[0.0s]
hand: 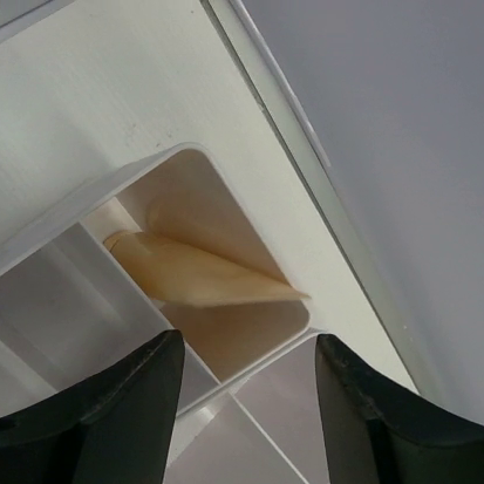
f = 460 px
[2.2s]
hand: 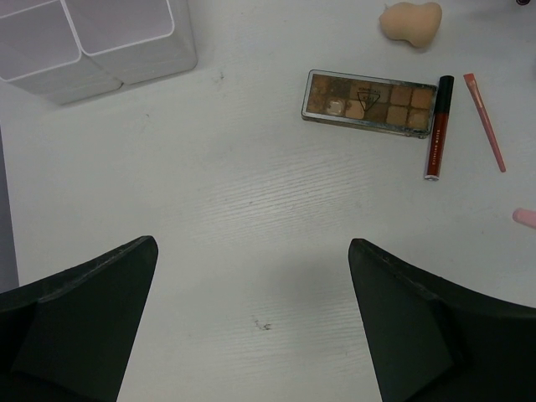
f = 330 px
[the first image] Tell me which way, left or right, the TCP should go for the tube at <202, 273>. left
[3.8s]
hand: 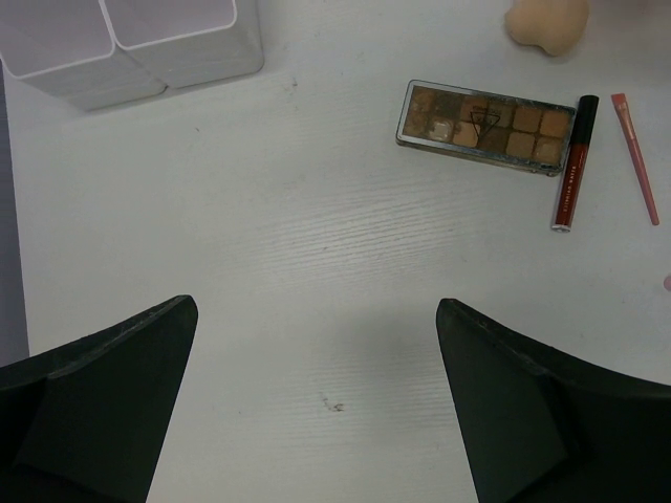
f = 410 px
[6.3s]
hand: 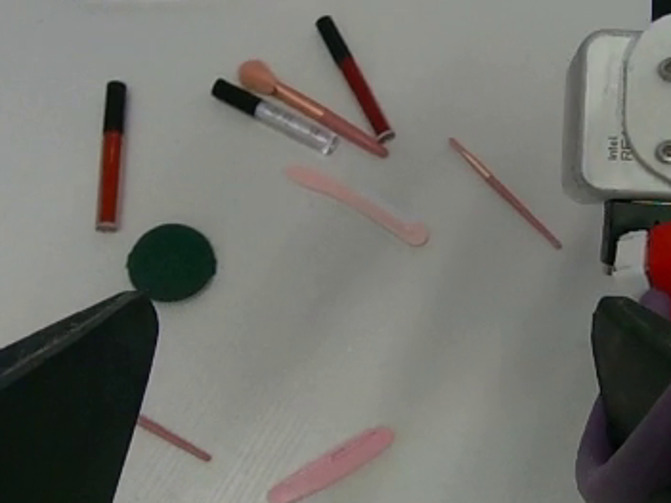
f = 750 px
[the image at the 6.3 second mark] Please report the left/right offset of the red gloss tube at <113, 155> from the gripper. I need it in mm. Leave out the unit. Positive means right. -179
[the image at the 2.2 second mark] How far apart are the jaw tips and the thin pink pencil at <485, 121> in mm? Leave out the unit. 295
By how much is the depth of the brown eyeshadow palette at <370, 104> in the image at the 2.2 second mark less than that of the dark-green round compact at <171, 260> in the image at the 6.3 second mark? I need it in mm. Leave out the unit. 124
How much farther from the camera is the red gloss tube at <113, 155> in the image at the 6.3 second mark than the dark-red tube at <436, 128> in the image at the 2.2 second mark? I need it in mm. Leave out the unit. 155
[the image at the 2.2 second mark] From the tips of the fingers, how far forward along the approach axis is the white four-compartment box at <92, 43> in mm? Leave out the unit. 242
